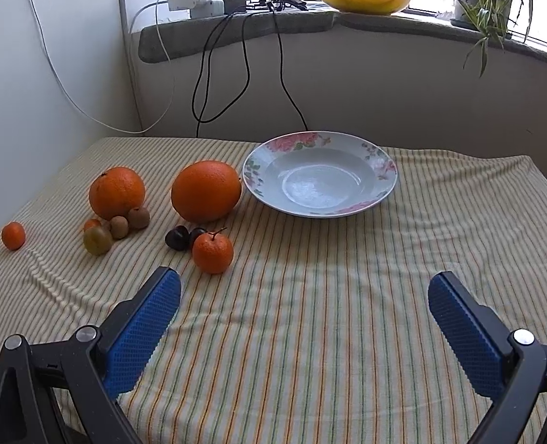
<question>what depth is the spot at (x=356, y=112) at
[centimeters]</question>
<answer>53.4 cm</answer>
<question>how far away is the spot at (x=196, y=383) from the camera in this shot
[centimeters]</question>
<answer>19.0 cm</answer>
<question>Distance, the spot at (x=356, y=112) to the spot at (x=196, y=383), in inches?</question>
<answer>20.6 in</answer>
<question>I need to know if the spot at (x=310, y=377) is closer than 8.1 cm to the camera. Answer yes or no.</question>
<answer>no</answer>
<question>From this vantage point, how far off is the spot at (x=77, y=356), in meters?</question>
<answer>0.060 m</answer>
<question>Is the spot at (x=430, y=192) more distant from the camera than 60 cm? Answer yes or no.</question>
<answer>no</answer>
